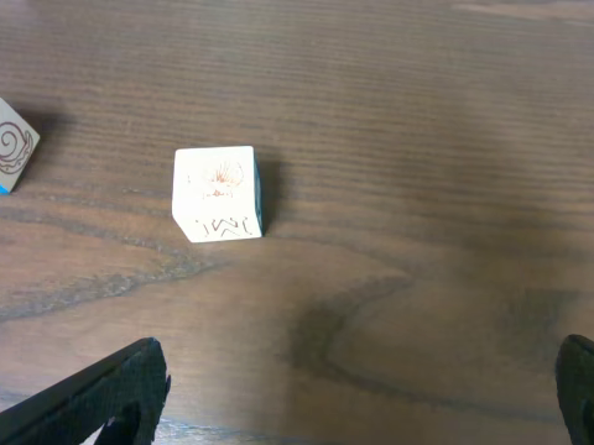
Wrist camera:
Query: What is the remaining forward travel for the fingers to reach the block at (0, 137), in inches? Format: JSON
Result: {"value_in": 3.4}
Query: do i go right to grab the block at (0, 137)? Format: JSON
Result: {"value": false}
